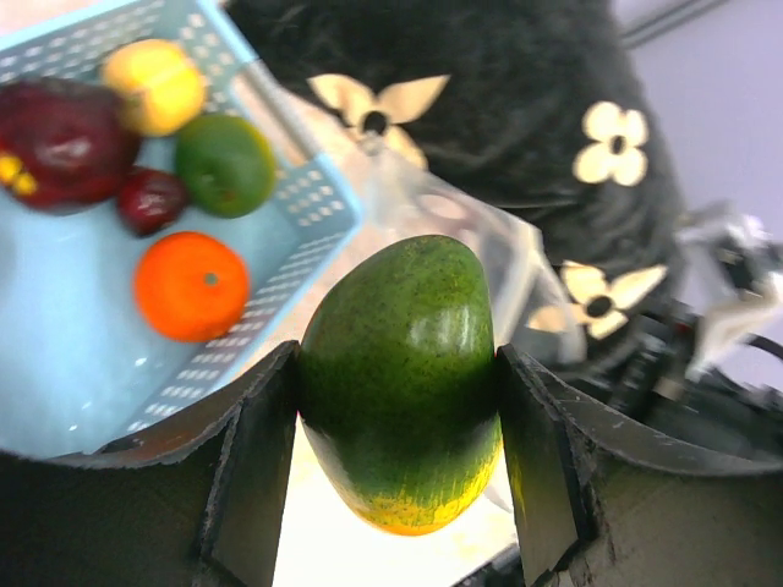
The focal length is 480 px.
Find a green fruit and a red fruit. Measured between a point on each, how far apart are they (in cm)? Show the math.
Green fruit: at (398, 406), depth ~ 11.7 cm
Red fruit: at (153, 196), depth ~ 31.8 cm
Gap across the image ~ 18.9 cm
Depth gap = 31.8 - 11.7 = 20.1 cm
Straight-line distance = sqrt(gap across the image**2 + depth gap**2) = sqrt(18.9**2 + 20.1**2) = 27.6 cm
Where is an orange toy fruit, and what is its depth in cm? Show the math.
Position in the image: (191, 281)
Edges: (137, 267), (244, 308)
Size in pixels = sqrt((244 - 137)**2 + (308 - 267)**2) = 115 px
Actual size ~ 7.3 cm
Depth = focal length * actual size / size in pixels = 480 * 7.3 / 115 = 30.5 cm
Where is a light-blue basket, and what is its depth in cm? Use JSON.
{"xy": [91, 376], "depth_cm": 31.5}
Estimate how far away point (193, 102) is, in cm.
34.7
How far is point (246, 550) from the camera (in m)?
0.094
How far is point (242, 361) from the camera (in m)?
0.303
